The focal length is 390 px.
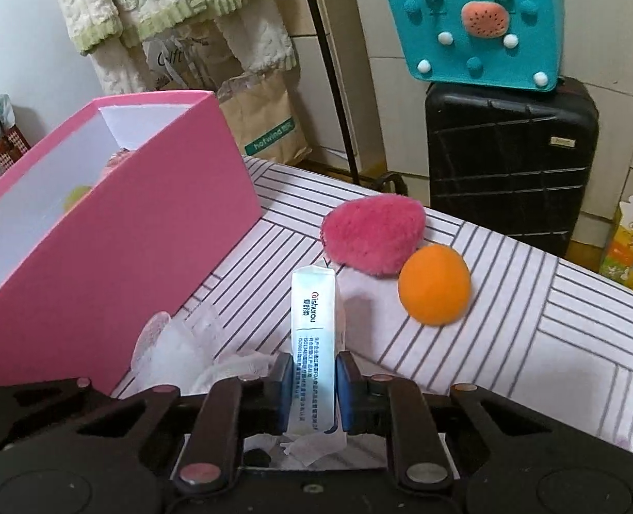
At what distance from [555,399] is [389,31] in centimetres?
87.1

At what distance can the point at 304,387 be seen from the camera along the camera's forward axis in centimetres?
14.1

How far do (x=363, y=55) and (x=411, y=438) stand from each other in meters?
1.24

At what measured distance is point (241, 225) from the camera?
0.900 feet

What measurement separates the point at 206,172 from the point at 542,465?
0.23m

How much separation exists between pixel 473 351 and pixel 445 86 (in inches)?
24.10

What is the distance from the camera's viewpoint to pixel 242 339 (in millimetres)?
220

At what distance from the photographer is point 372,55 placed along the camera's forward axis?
854 millimetres

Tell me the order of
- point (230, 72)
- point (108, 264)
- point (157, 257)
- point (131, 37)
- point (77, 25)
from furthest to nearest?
point (230, 72) → point (131, 37) → point (77, 25) → point (157, 257) → point (108, 264)

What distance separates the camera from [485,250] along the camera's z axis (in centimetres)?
22.3

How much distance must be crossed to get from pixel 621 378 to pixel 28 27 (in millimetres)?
1625

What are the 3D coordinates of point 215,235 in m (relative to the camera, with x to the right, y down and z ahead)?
(-0.068, -0.015, 0.256)

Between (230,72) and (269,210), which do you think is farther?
(230,72)

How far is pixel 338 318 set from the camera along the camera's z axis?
0.534ft

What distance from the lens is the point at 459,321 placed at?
196 millimetres

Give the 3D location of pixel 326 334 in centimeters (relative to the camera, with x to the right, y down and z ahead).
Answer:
(0.4, 3.1, 15.1)

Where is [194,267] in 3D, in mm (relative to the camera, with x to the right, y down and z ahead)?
(-81, 7, 248)

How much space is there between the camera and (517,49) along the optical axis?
517 millimetres

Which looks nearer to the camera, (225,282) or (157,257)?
(157,257)

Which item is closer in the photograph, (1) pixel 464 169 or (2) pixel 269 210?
(2) pixel 269 210

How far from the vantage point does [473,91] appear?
61.5cm

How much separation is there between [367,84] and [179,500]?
4.176 ft

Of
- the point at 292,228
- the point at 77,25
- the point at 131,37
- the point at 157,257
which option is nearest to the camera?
the point at 157,257
